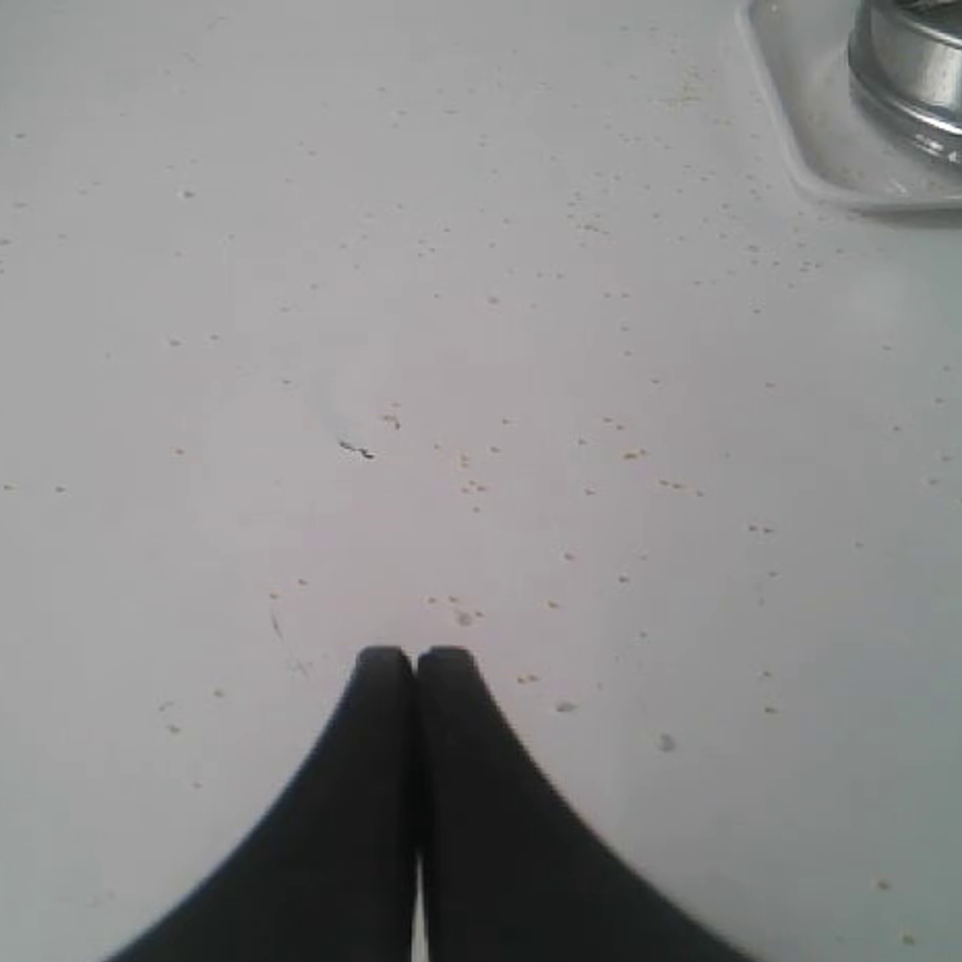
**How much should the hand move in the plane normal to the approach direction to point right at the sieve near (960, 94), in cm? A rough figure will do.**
20 cm to the right, 6 cm up

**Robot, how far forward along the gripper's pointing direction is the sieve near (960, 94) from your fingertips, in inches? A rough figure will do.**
approx. 11 in

